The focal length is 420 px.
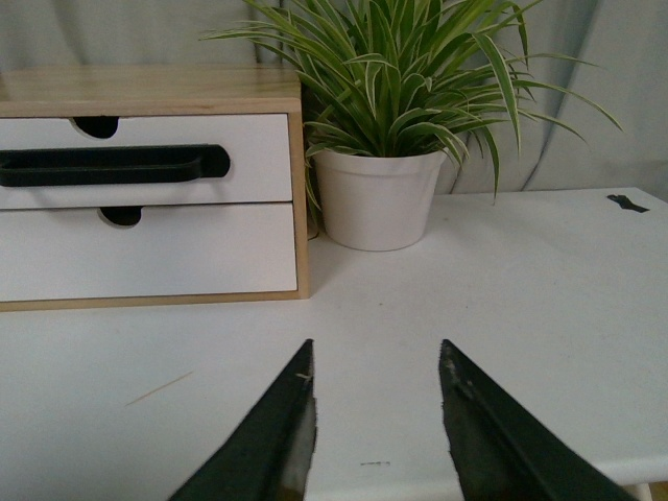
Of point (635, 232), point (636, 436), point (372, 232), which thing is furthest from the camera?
point (635, 232)

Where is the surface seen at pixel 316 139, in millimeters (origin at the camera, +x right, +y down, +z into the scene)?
(-21, -141, 504)

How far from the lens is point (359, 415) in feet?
1.06

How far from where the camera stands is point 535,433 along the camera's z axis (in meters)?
0.07

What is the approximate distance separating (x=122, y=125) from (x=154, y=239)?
0.11 meters

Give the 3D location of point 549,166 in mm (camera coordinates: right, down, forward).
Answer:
(359, -149, 688)

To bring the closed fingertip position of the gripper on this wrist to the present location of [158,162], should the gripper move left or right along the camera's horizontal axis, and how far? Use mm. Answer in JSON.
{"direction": "left", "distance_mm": 154}

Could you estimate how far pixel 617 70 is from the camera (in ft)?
1.99

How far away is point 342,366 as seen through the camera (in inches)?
14.52

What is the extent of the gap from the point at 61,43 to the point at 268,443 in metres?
0.64

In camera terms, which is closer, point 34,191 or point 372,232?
point 34,191

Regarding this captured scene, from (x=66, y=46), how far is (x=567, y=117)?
0.71 m

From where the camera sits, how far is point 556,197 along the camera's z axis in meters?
0.69

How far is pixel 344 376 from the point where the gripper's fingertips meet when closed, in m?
0.27

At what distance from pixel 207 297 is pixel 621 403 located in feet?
1.28

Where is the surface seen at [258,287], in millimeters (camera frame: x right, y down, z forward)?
(-80, 34, 437)

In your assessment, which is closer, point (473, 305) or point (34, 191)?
point (34, 191)

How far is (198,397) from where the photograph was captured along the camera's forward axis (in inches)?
13.50

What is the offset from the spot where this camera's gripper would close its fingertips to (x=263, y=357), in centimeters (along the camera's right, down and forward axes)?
(-7.3, 7.1, 27.9)

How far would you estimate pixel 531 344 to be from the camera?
393 mm

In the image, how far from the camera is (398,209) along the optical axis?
0.50 meters

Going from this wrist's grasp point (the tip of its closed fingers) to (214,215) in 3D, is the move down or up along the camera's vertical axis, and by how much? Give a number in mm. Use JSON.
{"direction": "up", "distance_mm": 60}

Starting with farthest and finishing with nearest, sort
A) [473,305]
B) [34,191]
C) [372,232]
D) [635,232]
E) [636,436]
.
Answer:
[635,232]
[372,232]
[473,305]
[34,191]
[636,436]

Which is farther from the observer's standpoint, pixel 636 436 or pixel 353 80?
pixel 353 80

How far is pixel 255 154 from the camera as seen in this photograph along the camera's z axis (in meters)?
0.36

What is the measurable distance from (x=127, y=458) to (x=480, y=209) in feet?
1.84

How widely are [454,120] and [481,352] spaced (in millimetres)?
267
